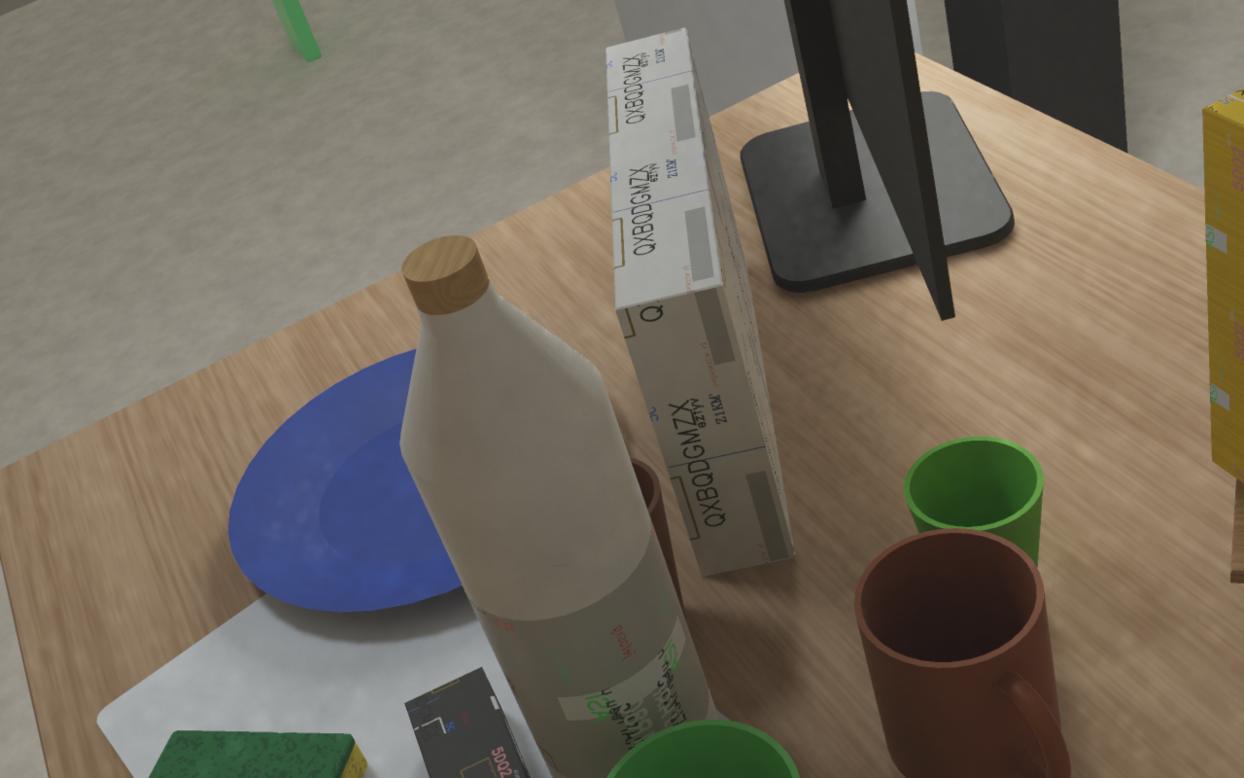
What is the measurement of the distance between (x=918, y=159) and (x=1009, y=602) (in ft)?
0.748

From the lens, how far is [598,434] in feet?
1.960

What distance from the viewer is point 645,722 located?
67.5cm

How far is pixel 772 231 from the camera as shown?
107.9 centimetres

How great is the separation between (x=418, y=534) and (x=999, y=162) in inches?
19.80

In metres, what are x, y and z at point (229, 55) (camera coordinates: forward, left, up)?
(3.929, 1.031, 0.875)

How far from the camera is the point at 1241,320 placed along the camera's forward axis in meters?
0.616

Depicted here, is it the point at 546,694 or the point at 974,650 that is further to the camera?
the point at 974,650

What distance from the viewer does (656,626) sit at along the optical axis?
658mm

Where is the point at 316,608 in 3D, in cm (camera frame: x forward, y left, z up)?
(87.2, 17.8, -12.8)

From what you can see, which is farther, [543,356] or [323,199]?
[323,199]

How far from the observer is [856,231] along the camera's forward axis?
1051 mm

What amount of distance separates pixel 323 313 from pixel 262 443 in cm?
15.4

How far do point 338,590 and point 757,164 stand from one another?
48.3 centimetres

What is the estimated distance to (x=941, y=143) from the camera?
3.650 ft

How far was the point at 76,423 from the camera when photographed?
271.3 cm

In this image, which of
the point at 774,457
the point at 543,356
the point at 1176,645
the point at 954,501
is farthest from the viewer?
the point at 774,457
